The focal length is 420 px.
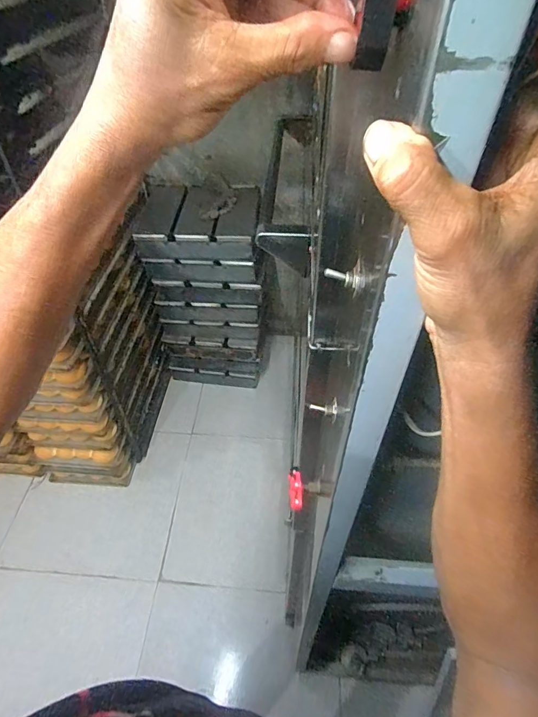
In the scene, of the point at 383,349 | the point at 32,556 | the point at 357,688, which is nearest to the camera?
the point at 383,349

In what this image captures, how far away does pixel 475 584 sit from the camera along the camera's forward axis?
0.251 meters

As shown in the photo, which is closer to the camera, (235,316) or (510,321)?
(510,321)

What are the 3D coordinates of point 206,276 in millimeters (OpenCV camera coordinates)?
(-226, -294, 1497)

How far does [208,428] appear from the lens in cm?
170.8

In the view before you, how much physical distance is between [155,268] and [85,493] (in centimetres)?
87.2

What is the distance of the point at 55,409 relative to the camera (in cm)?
128.2

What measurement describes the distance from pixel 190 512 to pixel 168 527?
0.092m

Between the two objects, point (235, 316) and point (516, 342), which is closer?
point (516, 342)

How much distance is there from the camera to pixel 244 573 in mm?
1318

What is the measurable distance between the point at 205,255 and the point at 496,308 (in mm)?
1341

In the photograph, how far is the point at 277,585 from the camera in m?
1.278

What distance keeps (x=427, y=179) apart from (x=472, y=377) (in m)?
0.099

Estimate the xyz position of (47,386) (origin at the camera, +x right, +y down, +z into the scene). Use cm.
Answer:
(-64.4, 8.3, 118.8)

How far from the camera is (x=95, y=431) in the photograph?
1.359m

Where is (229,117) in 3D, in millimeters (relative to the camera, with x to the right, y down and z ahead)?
(-134, -806, 1414)

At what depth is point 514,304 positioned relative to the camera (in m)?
0.185

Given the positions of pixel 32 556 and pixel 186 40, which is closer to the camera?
pixel 186 40

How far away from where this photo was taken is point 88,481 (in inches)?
59.98

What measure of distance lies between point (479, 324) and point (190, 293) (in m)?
1.442

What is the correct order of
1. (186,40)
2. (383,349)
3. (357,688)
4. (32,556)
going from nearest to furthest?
(186,40)
(383,349)
(357,688)
(32,556)

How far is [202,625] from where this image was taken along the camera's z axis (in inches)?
48.47

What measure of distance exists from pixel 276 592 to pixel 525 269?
1.328m
